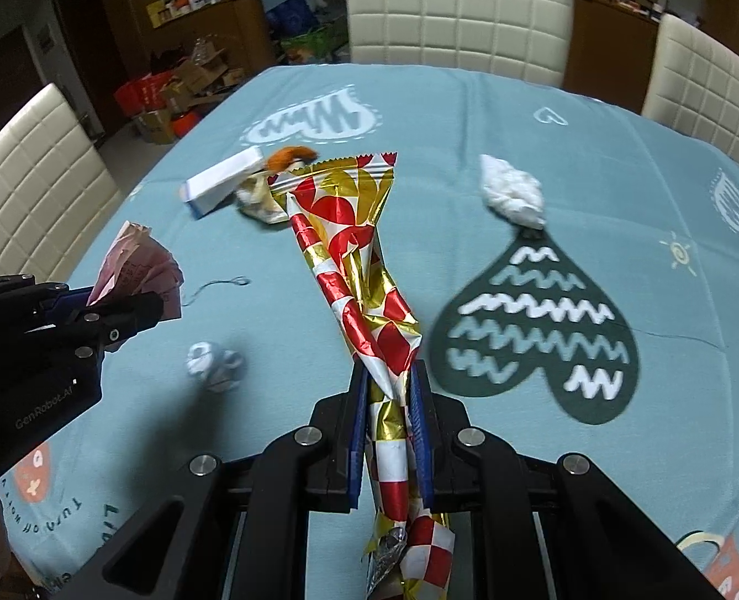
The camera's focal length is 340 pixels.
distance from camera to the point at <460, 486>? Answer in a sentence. The point at <460, 486> sits about 6.2cm away.
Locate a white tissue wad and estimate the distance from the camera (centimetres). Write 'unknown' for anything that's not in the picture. <512, 190>, 23.0cm
